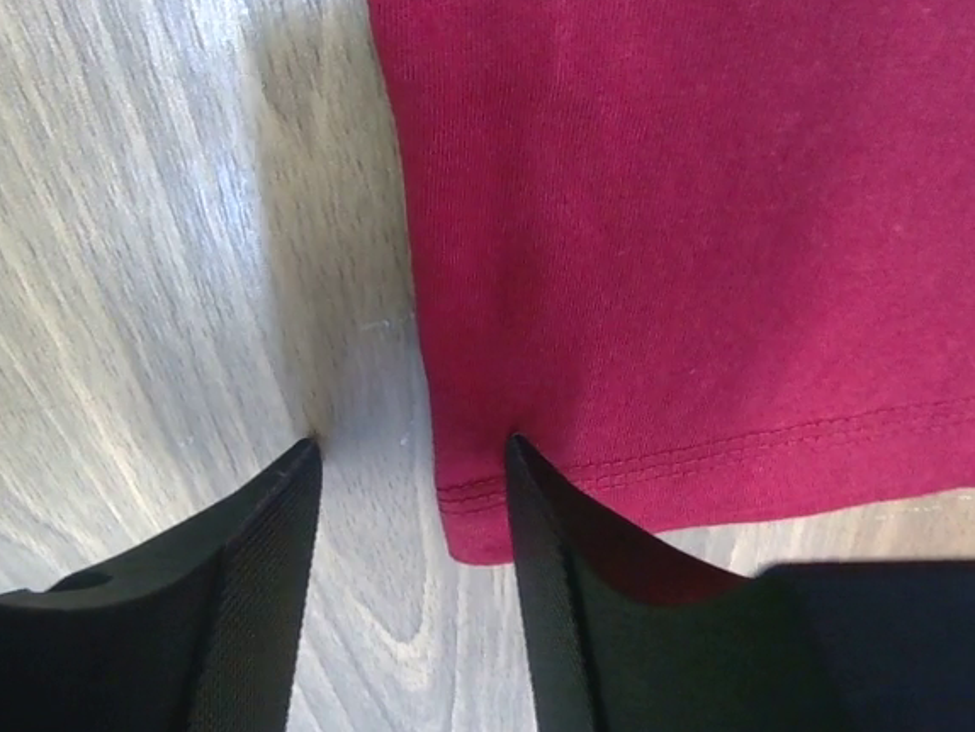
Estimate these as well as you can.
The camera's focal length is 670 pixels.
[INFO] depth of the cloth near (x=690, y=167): 111 millimeters
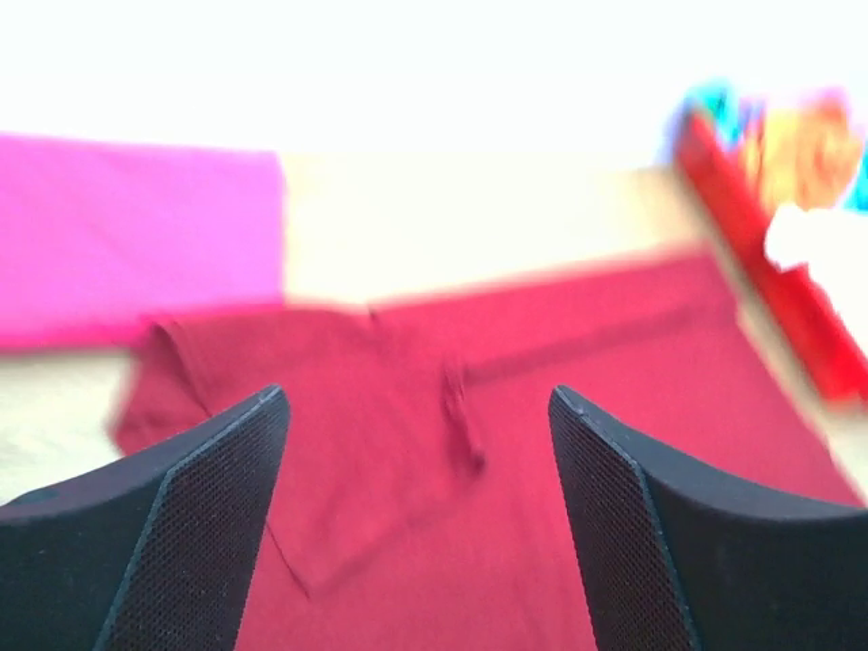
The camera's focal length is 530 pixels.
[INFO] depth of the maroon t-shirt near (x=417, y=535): 403 millimeters
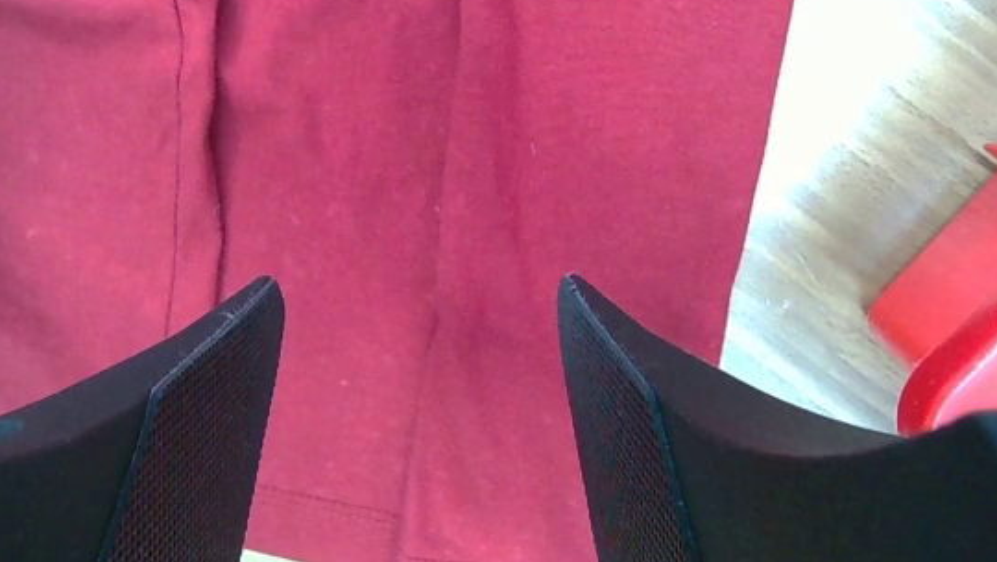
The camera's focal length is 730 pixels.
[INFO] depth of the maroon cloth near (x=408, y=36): 223 millimeters
